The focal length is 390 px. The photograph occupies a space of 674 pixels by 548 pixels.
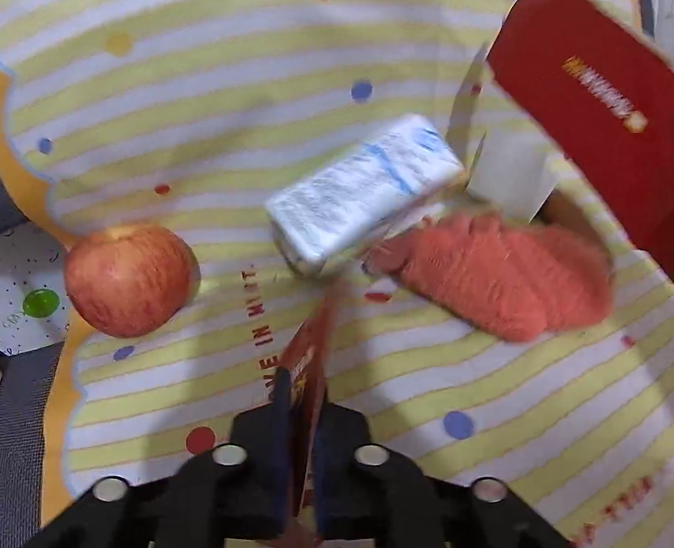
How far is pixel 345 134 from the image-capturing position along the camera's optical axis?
0.233 m

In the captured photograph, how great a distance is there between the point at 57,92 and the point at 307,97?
14.2 centimetres

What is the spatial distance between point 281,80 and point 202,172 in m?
0.073

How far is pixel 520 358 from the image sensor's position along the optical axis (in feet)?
0.576

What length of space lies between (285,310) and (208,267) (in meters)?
0.080

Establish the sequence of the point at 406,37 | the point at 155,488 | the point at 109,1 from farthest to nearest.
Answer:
the point at 406,37
the point at 109,1
the point at 155,488

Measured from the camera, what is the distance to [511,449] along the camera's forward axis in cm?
13.9

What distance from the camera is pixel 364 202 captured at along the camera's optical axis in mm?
204

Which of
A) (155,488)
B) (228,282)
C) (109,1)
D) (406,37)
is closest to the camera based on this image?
(155,488)

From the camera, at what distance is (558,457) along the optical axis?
0.133m

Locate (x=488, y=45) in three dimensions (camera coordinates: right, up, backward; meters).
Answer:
(0.113, 0.164, -0.228)

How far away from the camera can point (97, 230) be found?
21.0 cm

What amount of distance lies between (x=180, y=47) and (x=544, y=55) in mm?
185

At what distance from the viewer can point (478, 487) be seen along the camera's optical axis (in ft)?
0.220

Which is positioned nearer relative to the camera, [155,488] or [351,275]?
[155,488]

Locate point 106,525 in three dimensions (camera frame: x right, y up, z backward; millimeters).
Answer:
(-40, -46, -49)

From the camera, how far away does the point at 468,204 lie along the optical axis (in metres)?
0.301

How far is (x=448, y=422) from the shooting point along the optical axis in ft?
0.498

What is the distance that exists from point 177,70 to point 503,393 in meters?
0.227

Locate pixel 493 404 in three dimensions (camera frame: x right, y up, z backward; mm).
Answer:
(72, -58, -158)

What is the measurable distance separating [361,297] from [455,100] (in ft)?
0.523

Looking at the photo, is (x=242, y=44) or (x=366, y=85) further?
(x=366, y=85)

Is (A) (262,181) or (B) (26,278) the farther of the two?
(B) (26,278)
